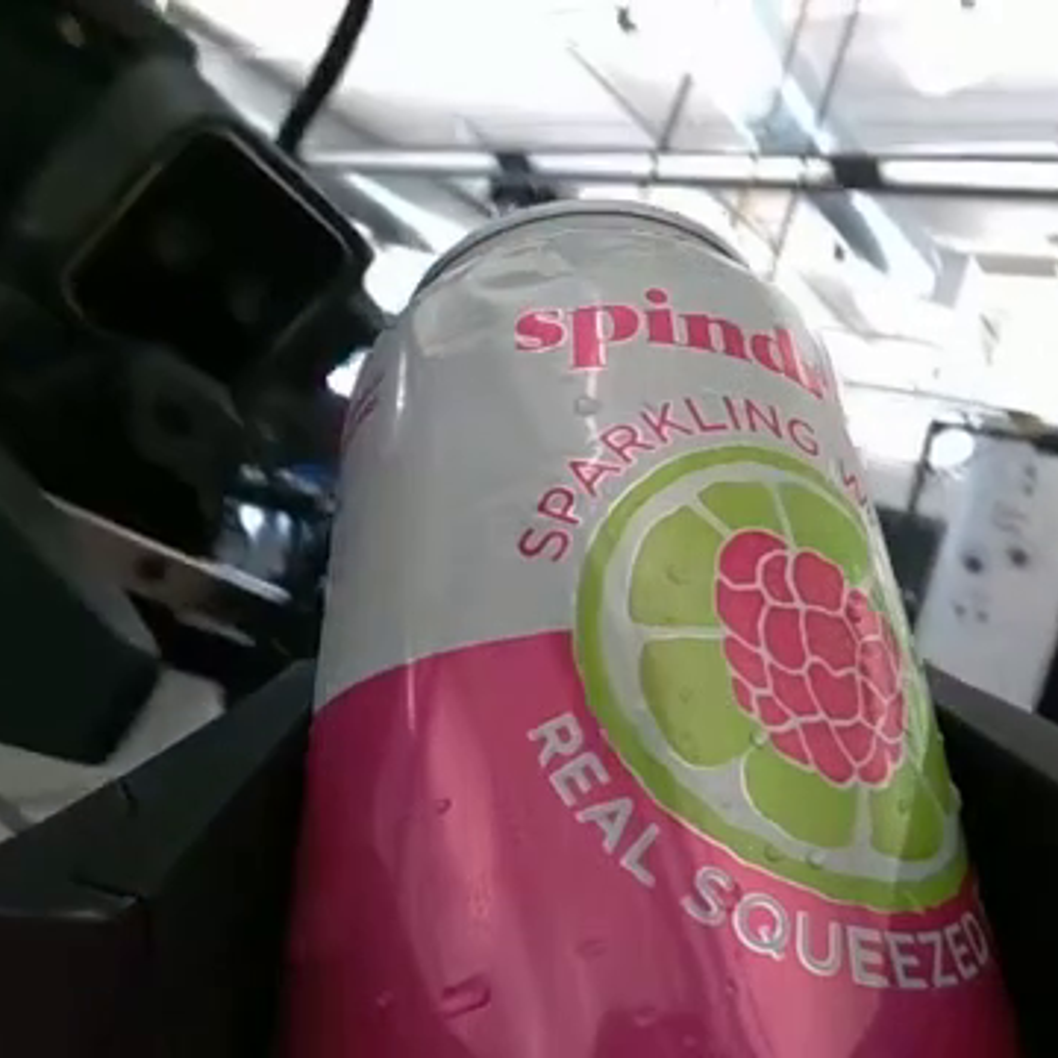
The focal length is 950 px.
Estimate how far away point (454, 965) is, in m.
0.068
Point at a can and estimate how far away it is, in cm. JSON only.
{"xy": [633, 865], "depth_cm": 7.0}
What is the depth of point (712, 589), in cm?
8.1
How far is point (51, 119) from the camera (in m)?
0.192
